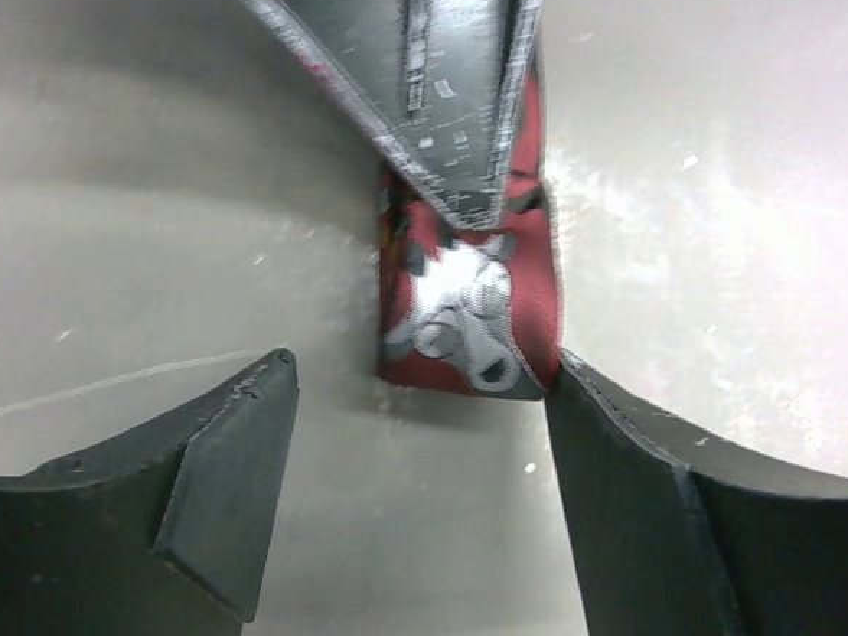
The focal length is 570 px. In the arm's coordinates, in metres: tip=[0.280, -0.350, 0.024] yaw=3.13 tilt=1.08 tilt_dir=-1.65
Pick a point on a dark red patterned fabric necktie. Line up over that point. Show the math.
Dark red patterned fabric necktie: pixel (469, 297)
Where the gripper would land: (417, 363)
Gap right in the image ≈ 0.010 m
Gap up in the image ≈ 0.013 m
Image right, in the arm's axes = (cos(yaw), sin(yaw)) = (cos(3.13), sin(3.13)) = (-1.000, 0.012)
Image up, in the arm's axes = (-sin(yaw), cos(yaw)) = (-0.012, -1.000)
Move = gap right × image right + gap up × image up = 0.010 × (-1.000, 0.012) + 0.013 × (-0.012, -1.000) = (-0.010, -0.013) m
Target = tip + move = (0.280, -0.350) + (-0.010, -0.013) = (0.270, -0.363) m
Length of the move = √((-0.010)² + (-0.013)²) = 0.016 m
Lined up before moving (within 0.02 m)? 0.016 < 0.02, so yes
